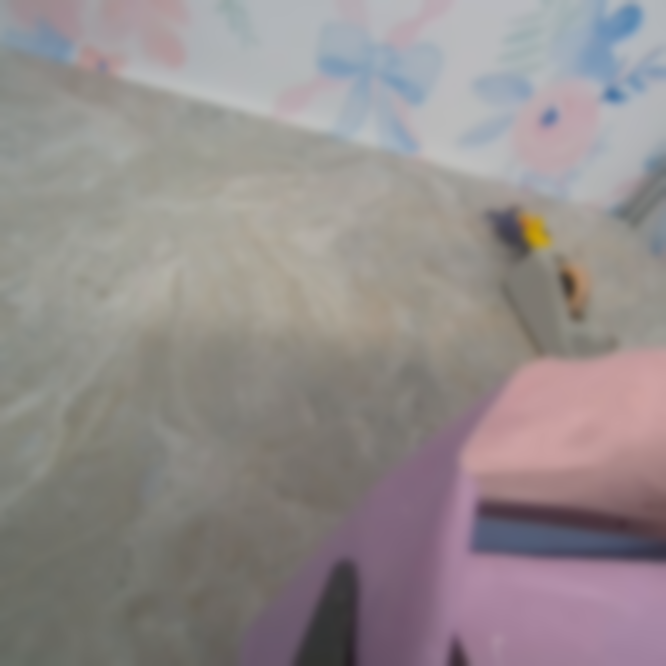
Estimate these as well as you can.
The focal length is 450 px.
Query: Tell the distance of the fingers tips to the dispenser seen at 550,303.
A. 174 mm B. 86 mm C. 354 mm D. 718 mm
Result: C
